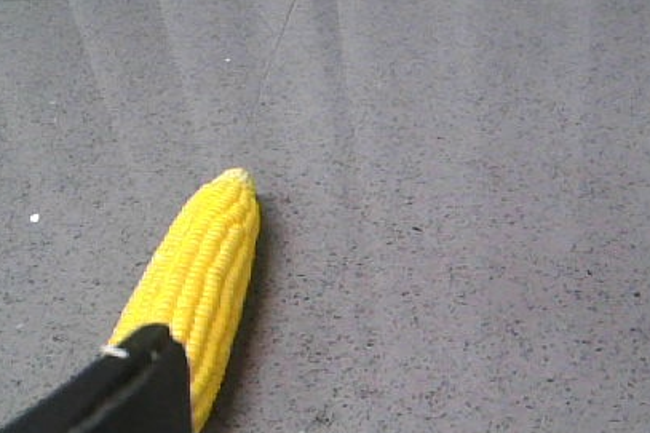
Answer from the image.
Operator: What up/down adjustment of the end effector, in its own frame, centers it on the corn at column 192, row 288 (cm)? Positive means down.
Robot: 10.8
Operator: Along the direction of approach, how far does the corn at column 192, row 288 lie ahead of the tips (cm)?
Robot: 21.3
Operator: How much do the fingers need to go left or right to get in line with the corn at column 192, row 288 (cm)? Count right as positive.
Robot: -10.7
